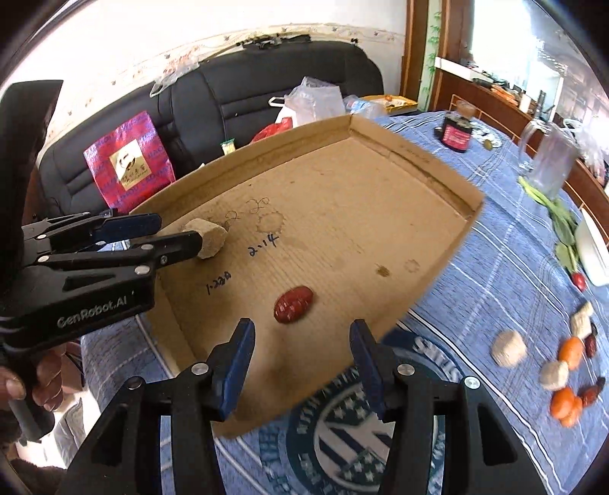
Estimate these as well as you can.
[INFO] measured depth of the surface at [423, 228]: 20.2 cm.
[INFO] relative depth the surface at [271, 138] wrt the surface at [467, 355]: 9.0 cm.
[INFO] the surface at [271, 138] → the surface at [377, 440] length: 28.6 cm.
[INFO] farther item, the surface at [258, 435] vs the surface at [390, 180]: The surface at [390, 180].
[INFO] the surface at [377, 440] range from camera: 11.3 cm.
